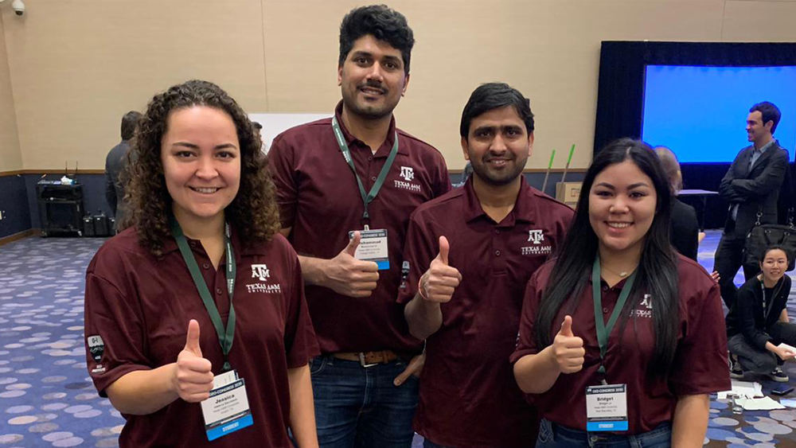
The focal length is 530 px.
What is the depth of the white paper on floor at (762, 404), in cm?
321.1
